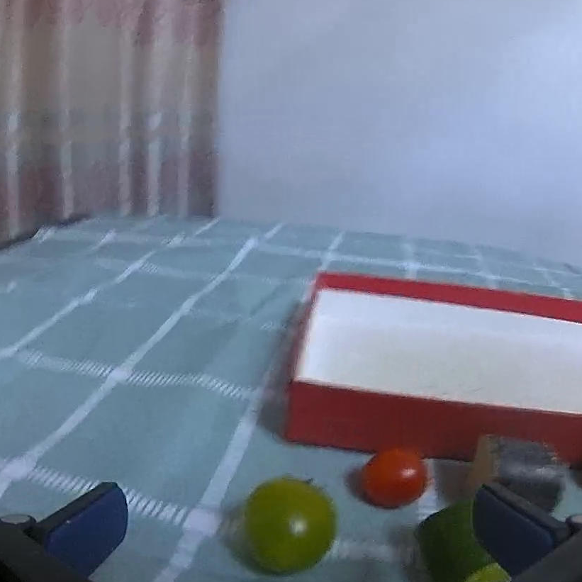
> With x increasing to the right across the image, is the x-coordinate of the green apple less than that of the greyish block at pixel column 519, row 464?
Yes.
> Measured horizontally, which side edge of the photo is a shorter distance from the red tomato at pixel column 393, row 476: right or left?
Right.
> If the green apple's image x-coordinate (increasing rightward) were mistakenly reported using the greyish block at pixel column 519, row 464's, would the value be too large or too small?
Too large.
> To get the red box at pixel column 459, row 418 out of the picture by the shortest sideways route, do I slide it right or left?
Right.
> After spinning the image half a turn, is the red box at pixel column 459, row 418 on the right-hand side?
No.
